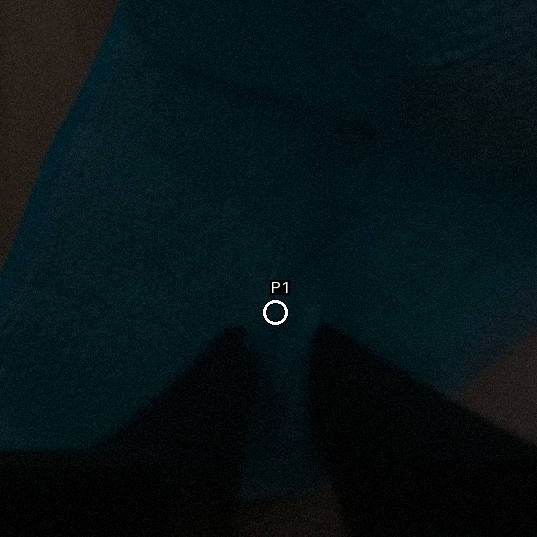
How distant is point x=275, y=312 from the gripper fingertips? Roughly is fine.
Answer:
7 mm
